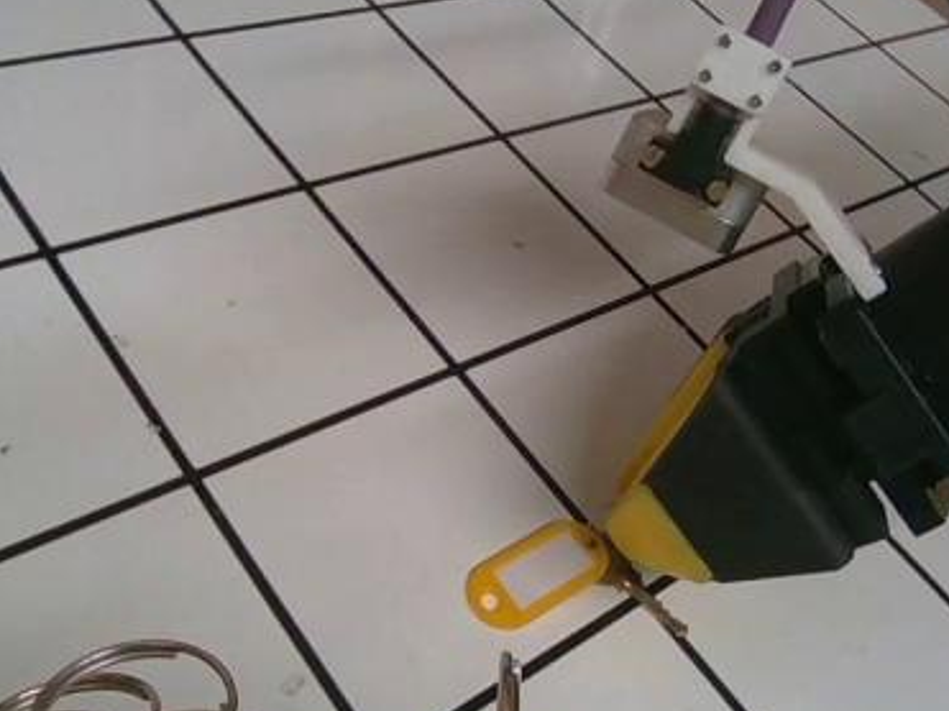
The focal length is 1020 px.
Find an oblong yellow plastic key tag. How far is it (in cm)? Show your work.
Location: (558, 551)
Edges: (516, 541), (556, 607)
Span in pixels = sqrt((556 - 516)^2 + (607 - 541)^2) = 77 px
Actual span: about 2.4 cm
Distance = focal length * actual span / span in pixels = 1020 * 2.4 / 77 = 31.8 cm
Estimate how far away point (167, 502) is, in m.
0.289
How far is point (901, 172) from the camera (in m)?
0.521
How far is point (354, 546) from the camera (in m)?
0.297
